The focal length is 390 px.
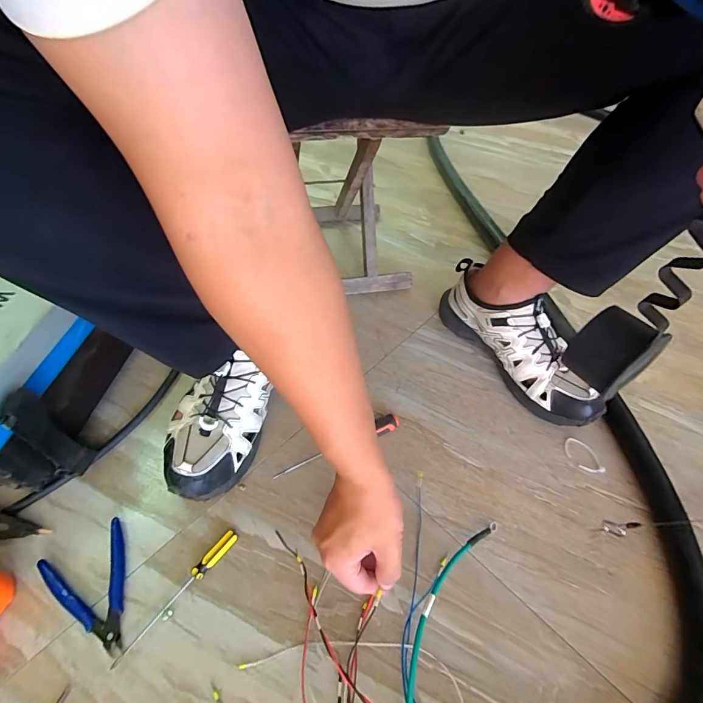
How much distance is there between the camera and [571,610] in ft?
1.304

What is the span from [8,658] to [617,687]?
57.1 centimetres

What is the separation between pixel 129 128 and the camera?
17.4 centimetres

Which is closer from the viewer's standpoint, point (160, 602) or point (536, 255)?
point (160, 602)

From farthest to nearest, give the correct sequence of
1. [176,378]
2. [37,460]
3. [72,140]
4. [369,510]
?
[176,378] → [37,460] → [369,510] → [72,140]

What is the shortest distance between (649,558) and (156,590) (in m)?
0.530

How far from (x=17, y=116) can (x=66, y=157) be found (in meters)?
0.023

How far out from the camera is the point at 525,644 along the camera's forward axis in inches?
15.00

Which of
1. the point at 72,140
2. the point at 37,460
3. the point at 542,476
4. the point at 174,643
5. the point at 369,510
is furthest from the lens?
the point at 542,476

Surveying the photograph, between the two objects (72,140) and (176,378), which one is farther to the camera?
(176,378)

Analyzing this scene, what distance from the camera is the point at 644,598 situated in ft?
1.338

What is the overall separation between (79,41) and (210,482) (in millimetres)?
386

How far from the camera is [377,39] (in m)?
0.324

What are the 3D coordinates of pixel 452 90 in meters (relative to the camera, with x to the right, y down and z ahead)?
(0.099, -0.258, 0.385)

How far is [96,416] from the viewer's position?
0.503 meters

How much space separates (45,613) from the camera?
0.386 meters

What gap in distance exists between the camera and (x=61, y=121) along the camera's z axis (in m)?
0.198

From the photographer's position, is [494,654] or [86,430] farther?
[86,430]

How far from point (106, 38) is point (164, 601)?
1.489ft

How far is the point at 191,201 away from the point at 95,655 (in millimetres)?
430

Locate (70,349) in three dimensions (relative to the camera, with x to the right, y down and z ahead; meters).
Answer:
(-0.323, -0.002, 0.449)

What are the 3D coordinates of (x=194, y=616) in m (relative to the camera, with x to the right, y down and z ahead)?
(-0.156, 0.263, 0.386)

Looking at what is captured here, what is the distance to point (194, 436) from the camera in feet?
1.447
